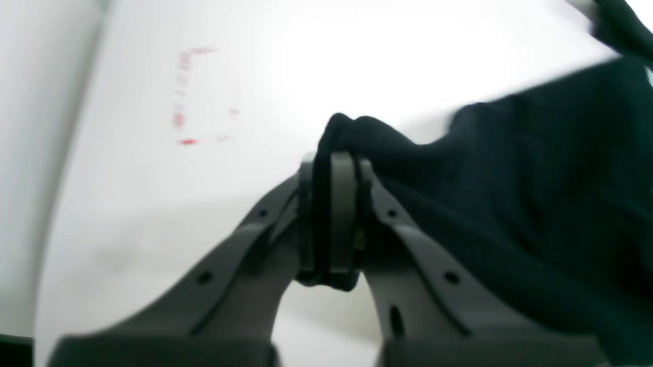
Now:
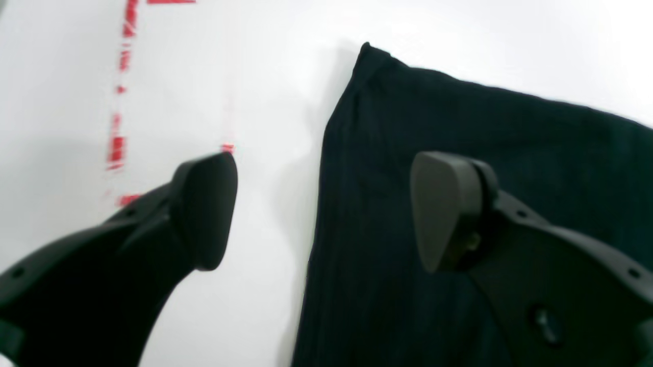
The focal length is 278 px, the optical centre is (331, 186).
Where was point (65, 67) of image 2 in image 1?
[153, 89]
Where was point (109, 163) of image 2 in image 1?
[176, 127]
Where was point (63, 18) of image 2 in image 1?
[153, 68]
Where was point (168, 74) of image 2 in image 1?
[206, 82]
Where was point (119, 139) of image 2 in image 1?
[181, 116]
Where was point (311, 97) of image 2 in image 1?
[281, 77]
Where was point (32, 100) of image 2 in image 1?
[135, 107]
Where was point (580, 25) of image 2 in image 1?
[431, 14]
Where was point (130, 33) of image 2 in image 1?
[187, 68]
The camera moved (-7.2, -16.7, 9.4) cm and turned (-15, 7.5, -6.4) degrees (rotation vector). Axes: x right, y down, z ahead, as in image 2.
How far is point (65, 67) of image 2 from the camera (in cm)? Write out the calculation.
Match in image 1: (153, 89)
Lens distortion: too large to triangulate
Estimated depth ≈ 21.0 cm
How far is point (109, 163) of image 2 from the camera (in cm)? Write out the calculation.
Match in image 1: (176, 127)
Lens distortion: small
With the camera's turn undone = (176, 127) rotated by (15, -7.5, 6.4) degrees = (116, 11)
Disparity in y = 11 - 163 = -152 px
Pixels from centre = 11 - 186 = -175 px
Depth = (focal length · move down - pixels from centre · move ahead) / disparity = (278 · (-16.7) - (-175) · 9.4) / (-152) = (-4642.6 - (-1645)) / (-152) = -2997.6 / (-152) = 19.7 cm
